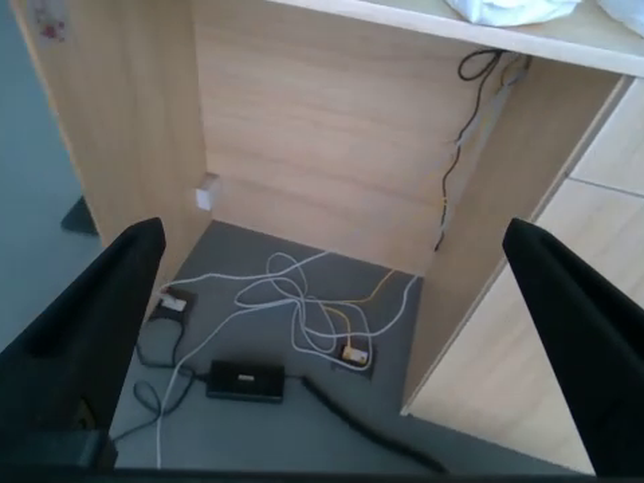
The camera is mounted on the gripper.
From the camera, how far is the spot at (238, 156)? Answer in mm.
around 1291 mm
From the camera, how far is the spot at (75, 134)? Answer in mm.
around 773 mm
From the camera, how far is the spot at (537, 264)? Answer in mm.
around 114 mm
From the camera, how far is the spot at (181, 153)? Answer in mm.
around 1168 mm
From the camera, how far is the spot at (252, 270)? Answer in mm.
around 1441 mm
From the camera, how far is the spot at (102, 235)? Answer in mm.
around 954 mm
